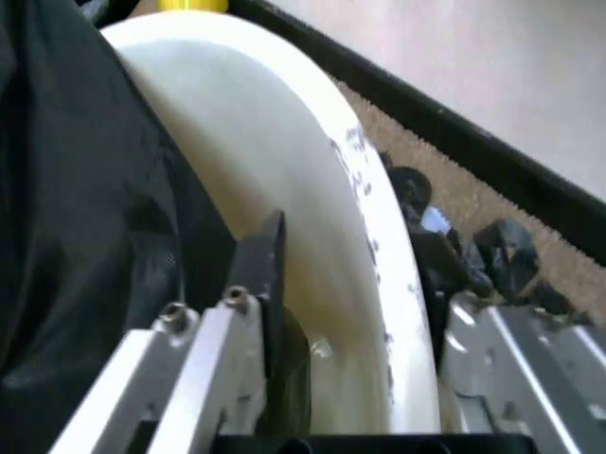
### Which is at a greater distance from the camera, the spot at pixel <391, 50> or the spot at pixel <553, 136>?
the spot at pixel <391, 50>

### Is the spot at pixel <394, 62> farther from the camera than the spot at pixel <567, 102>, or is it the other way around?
the spot at pixel <394, 62>

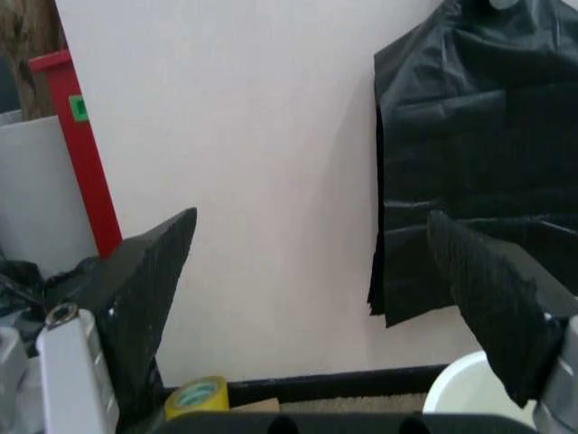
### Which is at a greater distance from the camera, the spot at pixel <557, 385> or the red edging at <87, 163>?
the red edging at <87, 163>

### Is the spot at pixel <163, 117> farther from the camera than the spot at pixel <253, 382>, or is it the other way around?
the spot at pixel <253, 382>

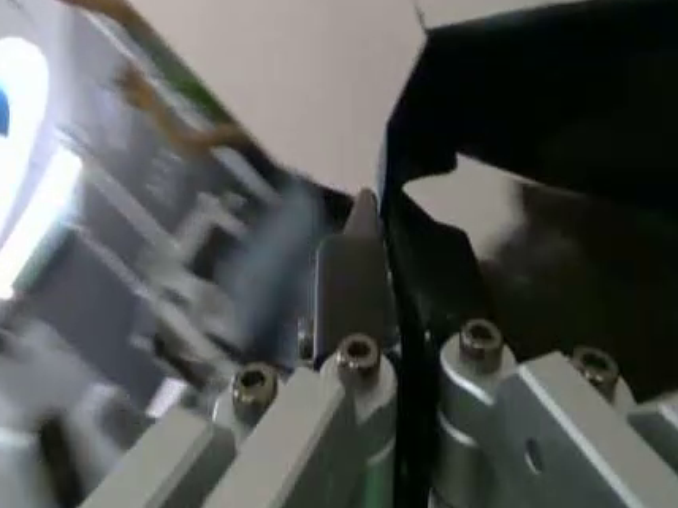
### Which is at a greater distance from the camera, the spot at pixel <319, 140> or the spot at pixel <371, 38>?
the spot at pixel <319, 140>

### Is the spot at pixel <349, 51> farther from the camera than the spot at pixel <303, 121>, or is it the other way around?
the spot at pixel <303, 121>

